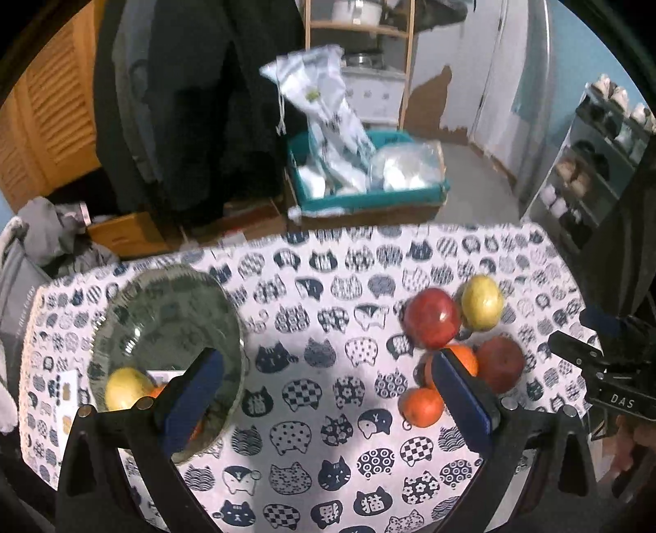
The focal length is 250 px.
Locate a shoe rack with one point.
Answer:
[603,143]

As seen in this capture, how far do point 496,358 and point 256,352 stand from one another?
0.903ft

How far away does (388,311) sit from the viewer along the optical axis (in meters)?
0.321

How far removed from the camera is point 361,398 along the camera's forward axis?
0.828ft

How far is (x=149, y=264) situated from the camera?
32.8 cm

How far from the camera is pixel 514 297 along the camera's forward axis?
343 millimetres

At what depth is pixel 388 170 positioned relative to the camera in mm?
516

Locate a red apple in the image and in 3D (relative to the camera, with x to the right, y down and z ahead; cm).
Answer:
[431,317], at (11.6, 4.5, 25.9)

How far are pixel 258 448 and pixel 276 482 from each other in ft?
0.136

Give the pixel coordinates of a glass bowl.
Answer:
(163, 303)

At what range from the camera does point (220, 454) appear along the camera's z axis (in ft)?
0.686

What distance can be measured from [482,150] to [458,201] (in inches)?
32.14

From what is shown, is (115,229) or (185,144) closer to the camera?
(185,144)

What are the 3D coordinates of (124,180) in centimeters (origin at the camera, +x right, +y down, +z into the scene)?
(-48.2, -23.1, 42.5)

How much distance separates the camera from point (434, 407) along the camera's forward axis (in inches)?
8.52

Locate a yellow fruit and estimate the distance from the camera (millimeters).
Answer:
[124,381], 198 millimeters

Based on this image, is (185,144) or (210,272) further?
(185,144)

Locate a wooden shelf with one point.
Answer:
[383, 30]

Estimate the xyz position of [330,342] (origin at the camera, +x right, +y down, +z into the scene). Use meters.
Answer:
(0.005, 0.075, 0.284)

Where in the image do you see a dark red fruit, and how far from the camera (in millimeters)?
[499,362], 226 millimeters

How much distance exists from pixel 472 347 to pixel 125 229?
979 millimetres

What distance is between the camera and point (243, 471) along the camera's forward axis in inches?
7.72

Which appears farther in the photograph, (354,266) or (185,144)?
(185,144)
